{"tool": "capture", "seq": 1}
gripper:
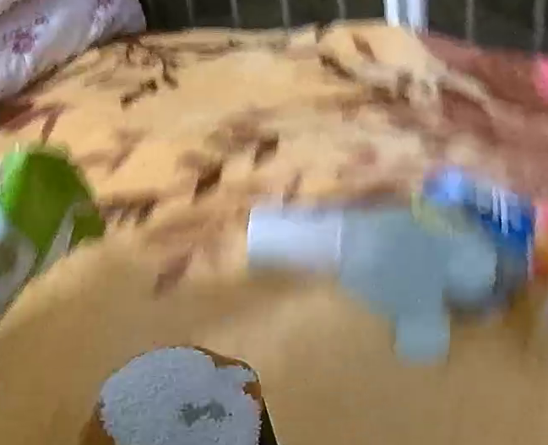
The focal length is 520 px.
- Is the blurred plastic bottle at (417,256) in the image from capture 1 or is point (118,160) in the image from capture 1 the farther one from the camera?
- point (118,160) in the image from capture 1
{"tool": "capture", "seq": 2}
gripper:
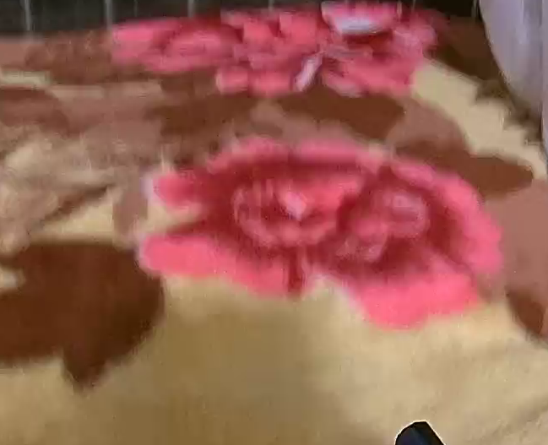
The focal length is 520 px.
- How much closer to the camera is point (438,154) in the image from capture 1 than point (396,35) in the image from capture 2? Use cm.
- 12.3 centimeters
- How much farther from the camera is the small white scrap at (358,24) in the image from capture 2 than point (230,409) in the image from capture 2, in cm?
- 39.5 centimeters
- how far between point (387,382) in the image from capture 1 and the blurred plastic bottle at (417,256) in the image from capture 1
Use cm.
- 7.0 centimeters
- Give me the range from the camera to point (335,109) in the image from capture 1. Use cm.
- 51.9 centimeters
